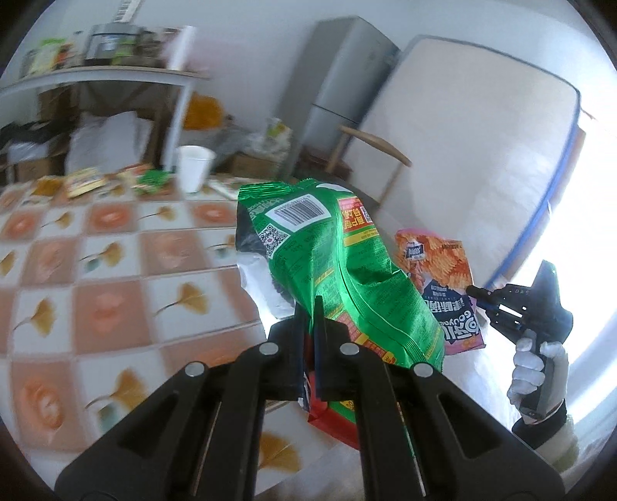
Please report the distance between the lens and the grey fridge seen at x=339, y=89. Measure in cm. Roughly 157.9cm.
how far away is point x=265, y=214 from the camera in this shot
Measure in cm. Roughly 13.9cm.
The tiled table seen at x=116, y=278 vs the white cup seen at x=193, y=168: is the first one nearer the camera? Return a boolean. True
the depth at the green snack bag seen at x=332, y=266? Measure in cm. Roughly 14.1cm.
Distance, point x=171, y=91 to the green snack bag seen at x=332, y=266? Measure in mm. Roughly 1762mm.
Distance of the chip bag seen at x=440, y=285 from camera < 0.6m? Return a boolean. True
